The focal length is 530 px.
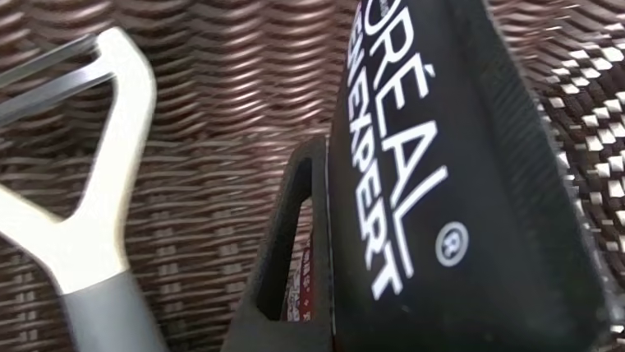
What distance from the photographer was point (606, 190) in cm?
20.3

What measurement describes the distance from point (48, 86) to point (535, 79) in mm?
179

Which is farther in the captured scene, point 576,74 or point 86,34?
point 576,74

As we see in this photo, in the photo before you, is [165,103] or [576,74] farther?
[576,74]

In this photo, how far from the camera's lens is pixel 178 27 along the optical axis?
14.6cm

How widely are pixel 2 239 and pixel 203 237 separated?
0.062 meters

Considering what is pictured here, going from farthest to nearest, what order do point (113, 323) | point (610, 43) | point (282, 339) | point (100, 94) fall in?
point (610, 43)
point (100, 94)
point (113, 323)
point (282, 339)

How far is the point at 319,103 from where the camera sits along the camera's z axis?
7.80 inches

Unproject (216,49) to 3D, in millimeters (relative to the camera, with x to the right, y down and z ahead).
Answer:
(-28, -37, 159)

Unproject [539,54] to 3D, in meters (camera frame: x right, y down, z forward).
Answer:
(0.089, -0.048, 0.203)

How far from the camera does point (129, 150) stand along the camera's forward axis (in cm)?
14.4

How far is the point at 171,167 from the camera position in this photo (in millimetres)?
190

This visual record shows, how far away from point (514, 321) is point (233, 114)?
0.156m

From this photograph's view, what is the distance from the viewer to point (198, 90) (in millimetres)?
175

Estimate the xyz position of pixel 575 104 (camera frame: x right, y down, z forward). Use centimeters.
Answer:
(10.6, -2.9, 20.8)

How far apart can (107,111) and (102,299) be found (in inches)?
2.48

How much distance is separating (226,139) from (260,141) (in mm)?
13

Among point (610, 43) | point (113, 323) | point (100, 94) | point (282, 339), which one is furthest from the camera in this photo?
point (610, 43)

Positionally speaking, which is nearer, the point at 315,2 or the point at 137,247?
the point at 315,2

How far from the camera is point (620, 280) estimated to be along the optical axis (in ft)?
0.657

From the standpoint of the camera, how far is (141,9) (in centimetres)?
13.7

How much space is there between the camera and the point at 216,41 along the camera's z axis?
0.155m

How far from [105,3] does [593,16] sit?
6.32 inches
